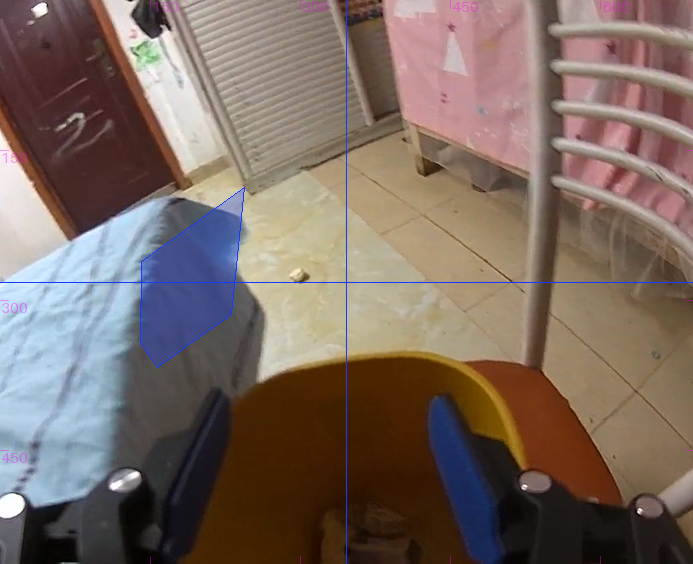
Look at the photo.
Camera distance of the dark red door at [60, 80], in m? 1.81 meters
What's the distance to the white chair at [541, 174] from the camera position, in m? 0.35 meters
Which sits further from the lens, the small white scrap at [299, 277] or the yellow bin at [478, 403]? the small white scrap
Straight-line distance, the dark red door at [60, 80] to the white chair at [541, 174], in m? 2.61 meters
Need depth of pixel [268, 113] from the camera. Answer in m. 1.90 meters
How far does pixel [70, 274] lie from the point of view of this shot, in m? 0.28 meters
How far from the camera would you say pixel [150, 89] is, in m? 2.08 meters
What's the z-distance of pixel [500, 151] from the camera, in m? 1.21 meters
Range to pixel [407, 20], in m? 1.27 meters
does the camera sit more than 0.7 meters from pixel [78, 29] yes
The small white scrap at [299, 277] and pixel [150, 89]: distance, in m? 1.63 meters
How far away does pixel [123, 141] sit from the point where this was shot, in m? 2.19 meters
